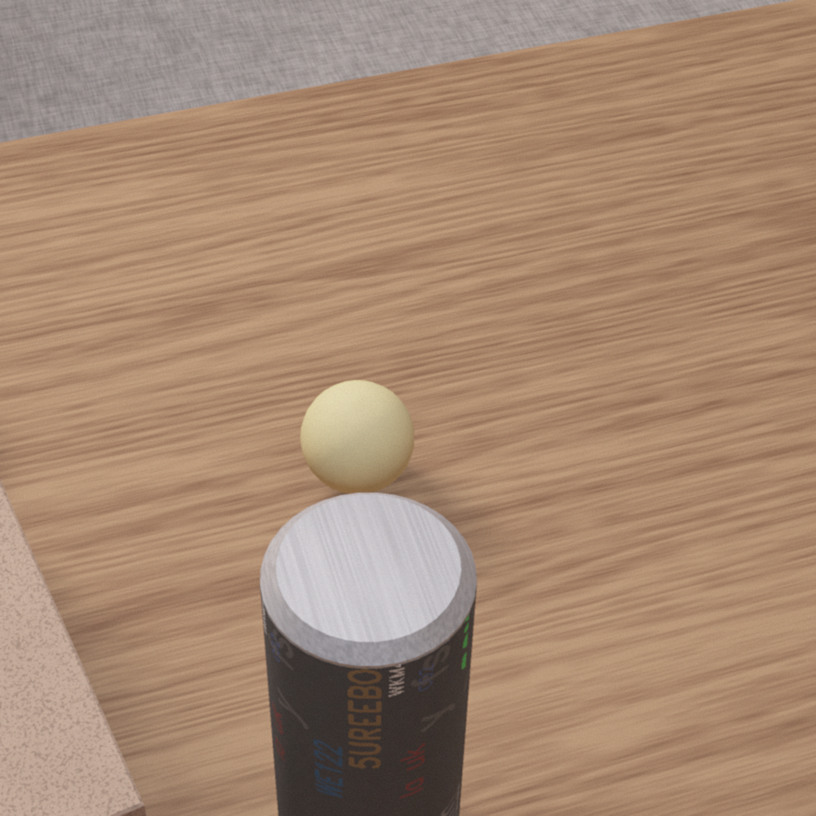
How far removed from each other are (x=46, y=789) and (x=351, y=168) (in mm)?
353

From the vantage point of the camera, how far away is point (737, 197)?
71.8 cm

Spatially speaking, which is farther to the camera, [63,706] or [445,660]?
[63,706]

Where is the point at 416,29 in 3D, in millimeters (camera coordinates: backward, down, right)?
(-2195, -487, 11)

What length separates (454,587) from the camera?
1.346 ft

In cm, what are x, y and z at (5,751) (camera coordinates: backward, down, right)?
(-45.3, 9.1, -10.7)

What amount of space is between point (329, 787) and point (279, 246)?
0.300 metres

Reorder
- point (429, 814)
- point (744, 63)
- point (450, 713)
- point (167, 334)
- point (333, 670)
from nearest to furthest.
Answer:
point (333, 670) < point (450, 713) < point (429, 814) < point (167, 334) < point (744, 63)

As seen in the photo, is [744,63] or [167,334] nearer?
[167,334]

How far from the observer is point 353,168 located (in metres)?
0.727

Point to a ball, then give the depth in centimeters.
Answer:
(357, 436), 57.6 centimeters

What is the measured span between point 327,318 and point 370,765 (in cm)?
26.5

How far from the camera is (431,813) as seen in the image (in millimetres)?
462

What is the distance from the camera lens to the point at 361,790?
441 mm

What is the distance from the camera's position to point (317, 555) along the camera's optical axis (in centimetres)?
41.6

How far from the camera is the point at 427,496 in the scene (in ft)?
1.981

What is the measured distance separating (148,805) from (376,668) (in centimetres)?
15.1

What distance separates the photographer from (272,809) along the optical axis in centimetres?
51.9
